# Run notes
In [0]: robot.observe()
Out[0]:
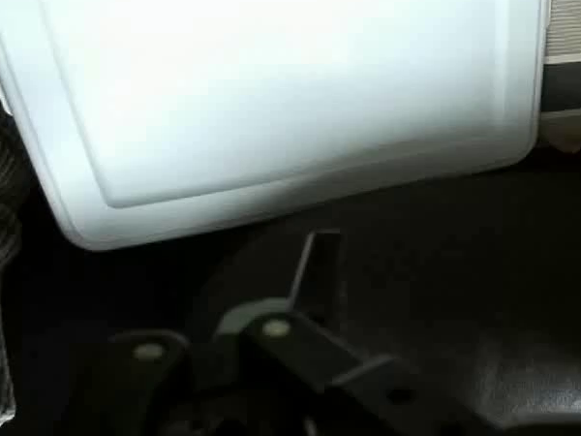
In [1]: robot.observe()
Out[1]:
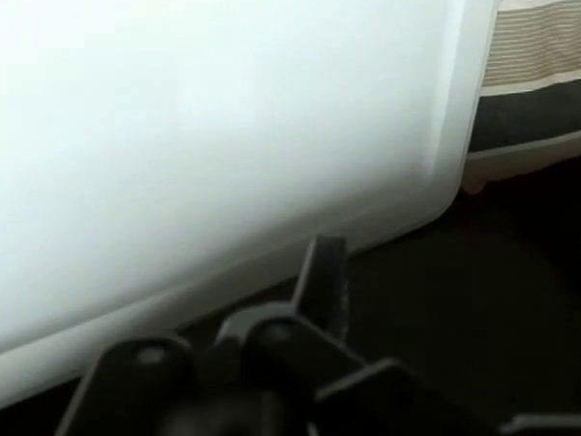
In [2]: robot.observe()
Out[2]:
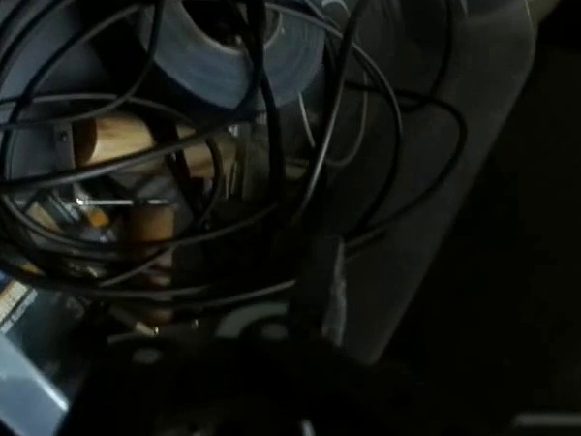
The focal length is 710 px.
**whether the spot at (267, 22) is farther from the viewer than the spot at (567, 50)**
no

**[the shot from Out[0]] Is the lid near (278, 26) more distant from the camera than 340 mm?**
yes

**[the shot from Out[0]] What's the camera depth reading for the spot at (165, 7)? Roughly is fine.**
The depth is 711 mm.

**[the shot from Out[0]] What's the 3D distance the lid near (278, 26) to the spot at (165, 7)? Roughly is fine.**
approx 113 mm

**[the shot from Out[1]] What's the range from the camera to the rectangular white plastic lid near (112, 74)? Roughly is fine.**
Somewhere near 448 mm.

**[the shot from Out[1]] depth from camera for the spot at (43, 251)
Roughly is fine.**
Around 481 mm.

